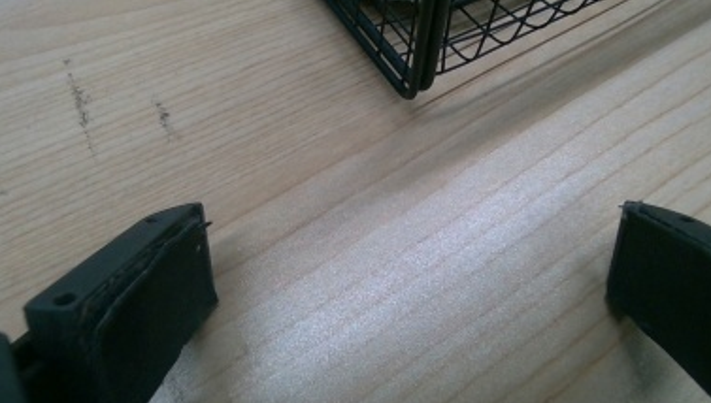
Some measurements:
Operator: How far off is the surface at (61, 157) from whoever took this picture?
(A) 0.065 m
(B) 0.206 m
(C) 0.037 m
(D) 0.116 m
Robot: D
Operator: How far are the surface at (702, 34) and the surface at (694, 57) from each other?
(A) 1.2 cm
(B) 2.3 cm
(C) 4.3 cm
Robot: A
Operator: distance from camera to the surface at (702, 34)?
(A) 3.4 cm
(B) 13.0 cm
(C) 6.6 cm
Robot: B
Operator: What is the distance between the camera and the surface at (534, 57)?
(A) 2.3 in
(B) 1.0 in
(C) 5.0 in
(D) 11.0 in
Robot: C
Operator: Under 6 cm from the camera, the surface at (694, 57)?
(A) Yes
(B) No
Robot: B
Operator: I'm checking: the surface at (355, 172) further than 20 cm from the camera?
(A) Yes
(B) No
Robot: B
